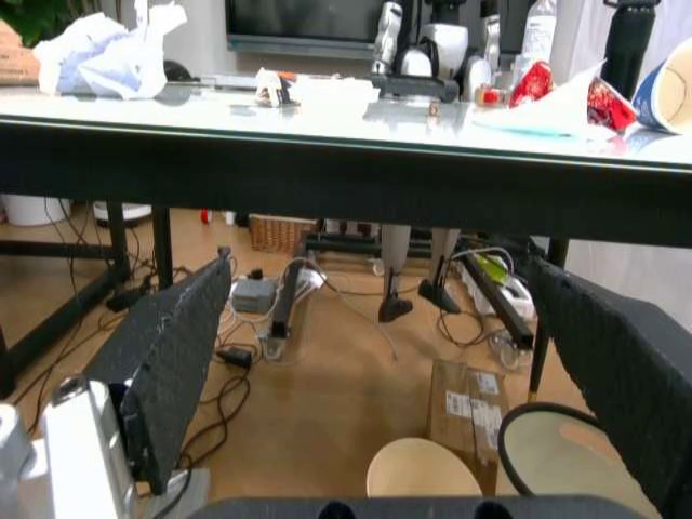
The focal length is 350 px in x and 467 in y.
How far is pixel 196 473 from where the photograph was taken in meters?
0.926

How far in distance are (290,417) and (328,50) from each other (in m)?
1.816

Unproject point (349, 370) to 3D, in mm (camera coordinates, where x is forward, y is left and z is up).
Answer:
(1368, -19, -319)

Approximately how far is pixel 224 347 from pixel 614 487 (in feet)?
4.171

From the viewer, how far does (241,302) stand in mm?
1632

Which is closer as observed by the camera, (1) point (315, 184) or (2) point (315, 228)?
(1) point (315, 184)

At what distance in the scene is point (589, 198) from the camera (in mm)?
236

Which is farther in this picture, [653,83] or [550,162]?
[653,83]

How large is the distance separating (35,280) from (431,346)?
1.978m

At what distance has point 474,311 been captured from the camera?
1782mm

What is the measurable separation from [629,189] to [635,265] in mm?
1606

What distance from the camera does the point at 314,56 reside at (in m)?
2.298

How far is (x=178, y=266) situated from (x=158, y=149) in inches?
74.92

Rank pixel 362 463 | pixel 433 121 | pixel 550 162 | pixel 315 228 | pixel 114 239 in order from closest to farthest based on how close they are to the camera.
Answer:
pixel 550 162 < pixel 433 121 < pixel 362 463 < pixel 114 239 < pixel 315 228

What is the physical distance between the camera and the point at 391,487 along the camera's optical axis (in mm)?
771

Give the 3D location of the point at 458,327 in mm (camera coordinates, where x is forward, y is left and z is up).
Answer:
(1665, -544, -234)

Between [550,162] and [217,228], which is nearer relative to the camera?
[550,162]

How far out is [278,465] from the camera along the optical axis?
1.019 meters

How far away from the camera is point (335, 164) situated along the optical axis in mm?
239

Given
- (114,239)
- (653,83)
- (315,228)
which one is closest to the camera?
(653,83)

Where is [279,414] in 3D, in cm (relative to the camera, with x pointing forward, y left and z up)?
(117.4, 22.1, -38.7)

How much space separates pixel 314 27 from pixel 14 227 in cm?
217.3

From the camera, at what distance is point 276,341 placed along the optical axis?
134.8 cm
